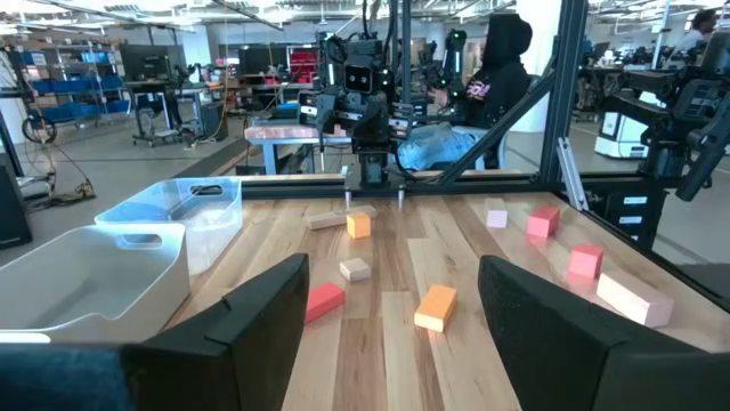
Query: At what distance from the camera does point 419,325 appear (millimeters)? Digits only.
Result: 372
Query: At what distance from the camera does point 640,178 appear (millimeters)? Digits only.
Result: 740
Query: At what distance from the camera does point 259,199 appear (millimeters)? Digits only.
Result: 756
Query: At what distance from the camera does point 204,139 appear (millimeters)? Digits only.
Result: 4233
Query: At what distance from the camera does point 566,384 appear (millimeters)? Digits only.
Result: 69
Query: At what distance from the camera does point 186,154 appear (millimeters)? Digits only.
Result: 4137
